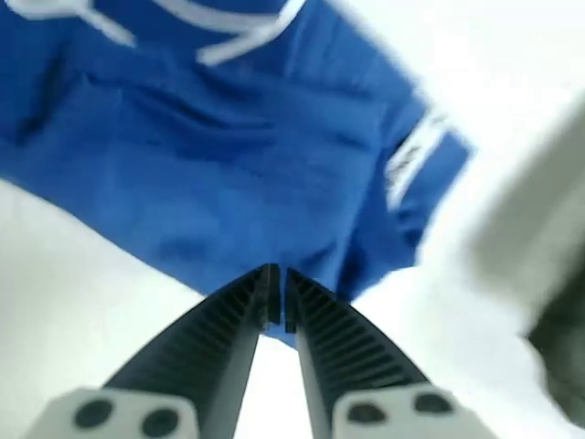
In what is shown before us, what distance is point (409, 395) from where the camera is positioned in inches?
3.03

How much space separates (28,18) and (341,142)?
0.120 m

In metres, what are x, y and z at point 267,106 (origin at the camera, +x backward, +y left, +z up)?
(-0.159, 0.014, 0.044)

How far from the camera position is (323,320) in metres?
0.106

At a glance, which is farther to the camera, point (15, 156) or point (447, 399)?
point (15, 156)

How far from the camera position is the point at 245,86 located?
0.519 feet

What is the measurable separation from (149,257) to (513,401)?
18.8cm

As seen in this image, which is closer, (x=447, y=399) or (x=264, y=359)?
(x=447, y=399)

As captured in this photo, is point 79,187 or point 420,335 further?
point 420,335

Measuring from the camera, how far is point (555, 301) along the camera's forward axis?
0.153 metres

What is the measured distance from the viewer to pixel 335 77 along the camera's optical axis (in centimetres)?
16.2

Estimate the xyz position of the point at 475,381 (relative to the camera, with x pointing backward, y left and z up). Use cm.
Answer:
(-20.2, -8.4, -7.9)

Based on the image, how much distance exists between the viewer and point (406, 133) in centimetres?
16.9

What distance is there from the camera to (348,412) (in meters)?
0.074

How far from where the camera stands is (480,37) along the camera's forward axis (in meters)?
0.165

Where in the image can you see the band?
[416, 157]

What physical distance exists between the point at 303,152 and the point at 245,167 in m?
0.024

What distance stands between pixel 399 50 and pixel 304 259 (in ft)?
0.297
